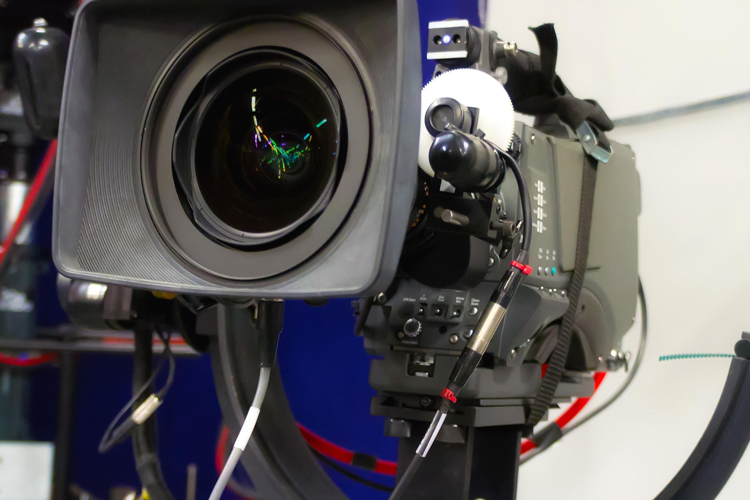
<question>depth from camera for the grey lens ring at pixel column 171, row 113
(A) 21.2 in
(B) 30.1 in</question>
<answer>A</answer>
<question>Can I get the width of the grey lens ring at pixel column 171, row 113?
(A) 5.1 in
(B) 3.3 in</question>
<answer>A</answer>
